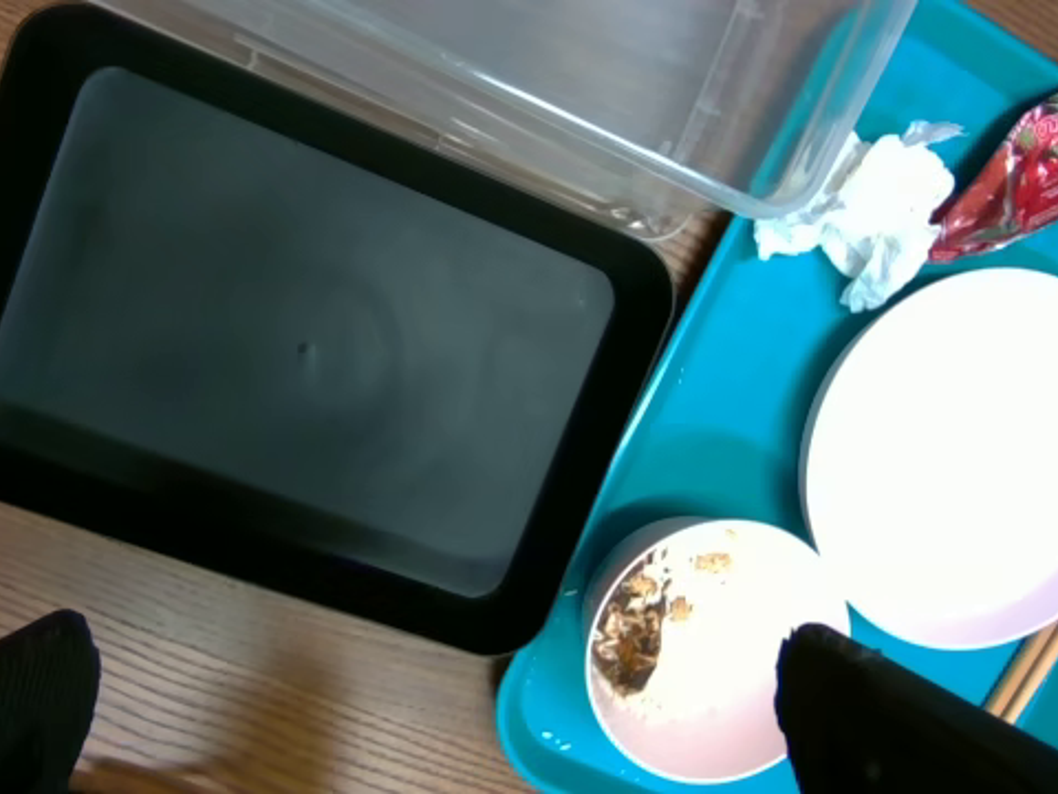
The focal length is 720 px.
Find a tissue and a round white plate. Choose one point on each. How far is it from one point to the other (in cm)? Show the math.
Tissue: at (867, 212), depth ≈ 31.2 cm
Round white plate: at (975, 451), depth ≈ 35.7 cm
Difference in the image plane ≈ 13.5 cm
Depth difference = 35.7 − 31.2 = 4.5 cm
Distance = √(difference in the image plane² + depth difference²) = √(13.5² + 4.5²) = 14.2 cm
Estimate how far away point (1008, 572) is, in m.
0.366
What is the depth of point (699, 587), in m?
0.336
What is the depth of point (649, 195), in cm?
31.7
